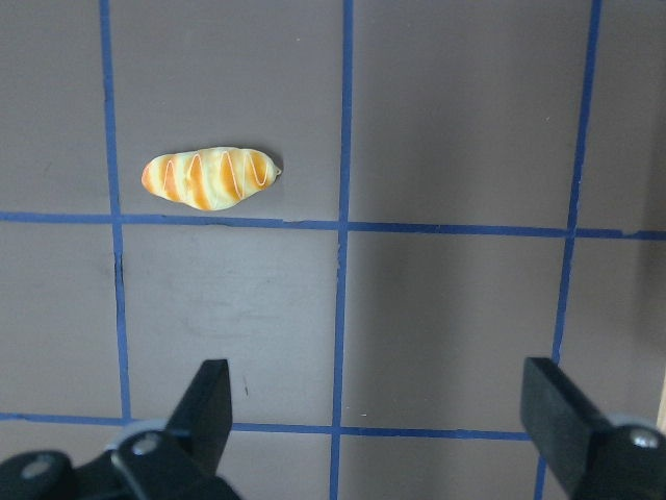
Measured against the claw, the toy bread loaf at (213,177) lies left.
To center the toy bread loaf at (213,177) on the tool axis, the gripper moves 141 mm left and 41 mm up.
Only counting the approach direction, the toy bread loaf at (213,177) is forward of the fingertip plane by 318 mm.
